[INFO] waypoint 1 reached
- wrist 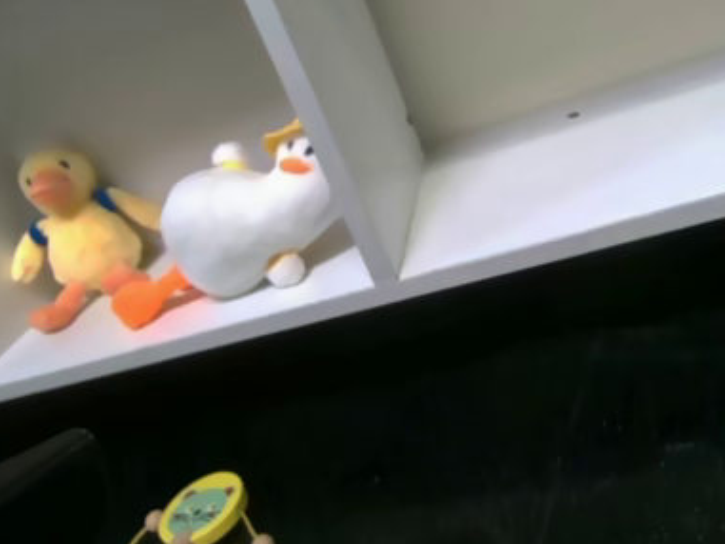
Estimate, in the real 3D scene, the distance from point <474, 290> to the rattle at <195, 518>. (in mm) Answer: 227 mm
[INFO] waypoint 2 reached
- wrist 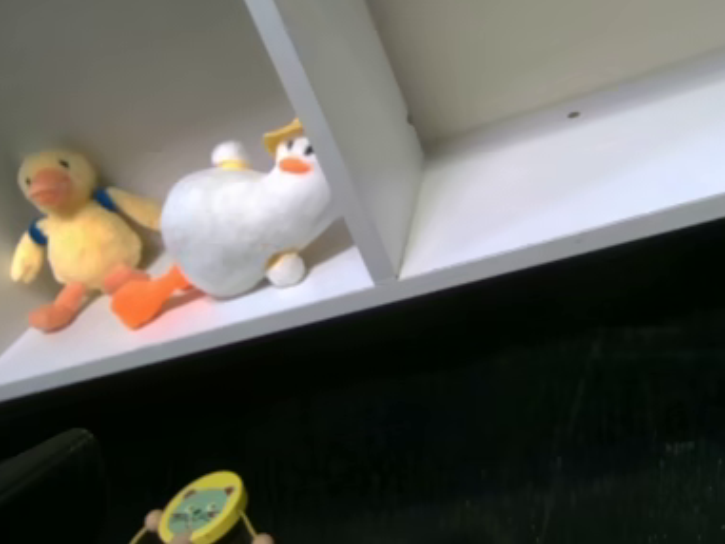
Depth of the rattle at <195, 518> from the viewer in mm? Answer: 349 mm
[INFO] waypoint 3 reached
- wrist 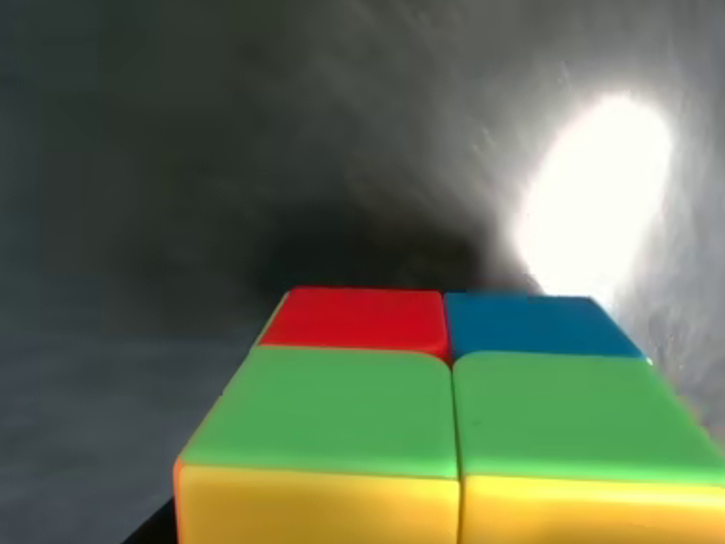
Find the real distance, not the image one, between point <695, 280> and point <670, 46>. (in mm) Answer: 55 mm
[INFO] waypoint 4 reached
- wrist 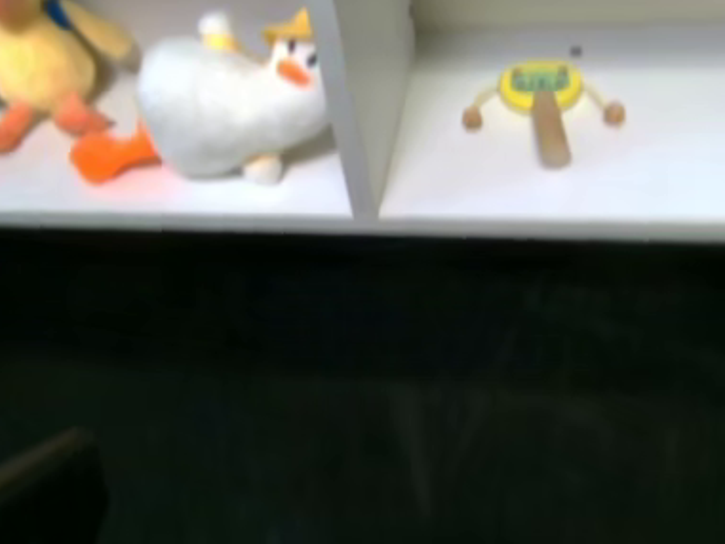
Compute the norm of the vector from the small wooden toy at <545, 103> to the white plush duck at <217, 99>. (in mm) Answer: 186 mm
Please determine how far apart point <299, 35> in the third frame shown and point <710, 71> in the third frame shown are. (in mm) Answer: 93 mm
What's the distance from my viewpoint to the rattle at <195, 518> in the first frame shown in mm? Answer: 349 mm
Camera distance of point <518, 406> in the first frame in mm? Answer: 332 mm
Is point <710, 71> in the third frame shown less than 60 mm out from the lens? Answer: nope
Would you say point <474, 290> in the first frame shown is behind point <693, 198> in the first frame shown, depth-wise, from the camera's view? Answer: yep
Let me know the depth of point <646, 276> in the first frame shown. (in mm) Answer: 373 mm
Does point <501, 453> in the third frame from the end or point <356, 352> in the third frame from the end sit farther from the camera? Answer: point <356, 352> in the third frame from the end
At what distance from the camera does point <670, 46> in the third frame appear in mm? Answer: 134 mm
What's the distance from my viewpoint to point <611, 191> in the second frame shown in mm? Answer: 311 mm
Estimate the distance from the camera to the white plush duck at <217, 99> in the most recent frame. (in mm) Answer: 327 mm
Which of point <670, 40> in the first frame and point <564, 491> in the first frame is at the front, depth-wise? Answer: point <564, 491> in the first frame
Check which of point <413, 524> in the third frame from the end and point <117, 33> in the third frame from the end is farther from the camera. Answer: point <117, 33> in the third frame from the end
